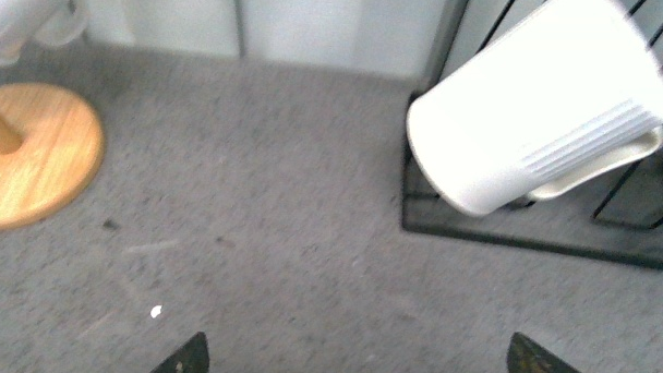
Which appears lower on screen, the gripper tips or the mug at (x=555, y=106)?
the gripper tips
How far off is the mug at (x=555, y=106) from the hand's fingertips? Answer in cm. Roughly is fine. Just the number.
16
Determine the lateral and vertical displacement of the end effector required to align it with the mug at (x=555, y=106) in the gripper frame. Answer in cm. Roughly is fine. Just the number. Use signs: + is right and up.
10, 3
